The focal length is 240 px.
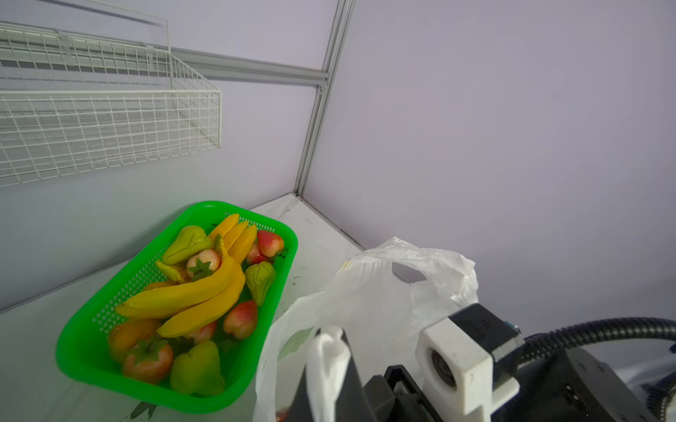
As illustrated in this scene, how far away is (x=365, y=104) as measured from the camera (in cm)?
68.9

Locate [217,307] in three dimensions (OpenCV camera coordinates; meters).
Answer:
(-0.204, 0.166, 0.425)

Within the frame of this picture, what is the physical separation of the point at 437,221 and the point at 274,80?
1.832 feet

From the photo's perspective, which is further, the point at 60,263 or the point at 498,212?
the point at 498,212

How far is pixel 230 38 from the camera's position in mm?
458

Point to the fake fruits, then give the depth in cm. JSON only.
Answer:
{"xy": [197, 292], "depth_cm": 40.6}

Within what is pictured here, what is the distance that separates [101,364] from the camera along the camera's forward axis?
1.098 feet

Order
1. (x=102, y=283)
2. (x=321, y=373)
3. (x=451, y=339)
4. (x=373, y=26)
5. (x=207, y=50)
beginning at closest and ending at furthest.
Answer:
(x=321, y=373), (x=451, y=339), (x=207, y=50), (x=102, y=283), (x=373, y=26)

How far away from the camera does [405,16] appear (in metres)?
0.57

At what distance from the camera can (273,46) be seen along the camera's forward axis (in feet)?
1.76

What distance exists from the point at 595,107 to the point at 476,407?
1.919ft

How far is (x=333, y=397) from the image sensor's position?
2.46 inches

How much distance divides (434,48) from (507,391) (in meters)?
0.63

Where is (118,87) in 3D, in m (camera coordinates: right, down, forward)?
(-0.329, -0.174, 0.367)

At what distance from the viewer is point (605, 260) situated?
0.49 meters

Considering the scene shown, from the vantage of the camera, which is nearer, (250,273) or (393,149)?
(250,273)

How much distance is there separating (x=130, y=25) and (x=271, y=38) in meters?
0.26

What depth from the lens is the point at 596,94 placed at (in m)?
0.43
